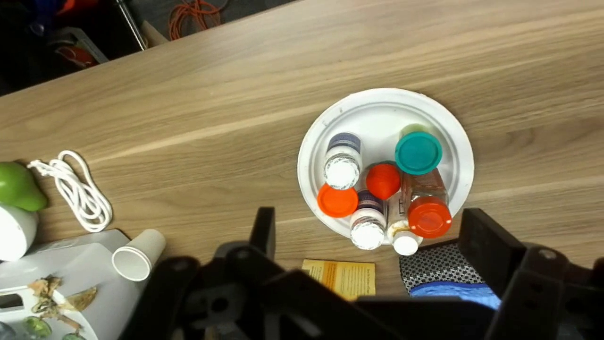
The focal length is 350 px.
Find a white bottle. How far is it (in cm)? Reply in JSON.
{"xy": [342, 168], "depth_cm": 37.8}
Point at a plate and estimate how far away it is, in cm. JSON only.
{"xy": [376, 111], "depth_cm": 42.6}
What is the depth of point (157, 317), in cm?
8.6
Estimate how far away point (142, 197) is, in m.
0.555
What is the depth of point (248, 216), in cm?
53.3
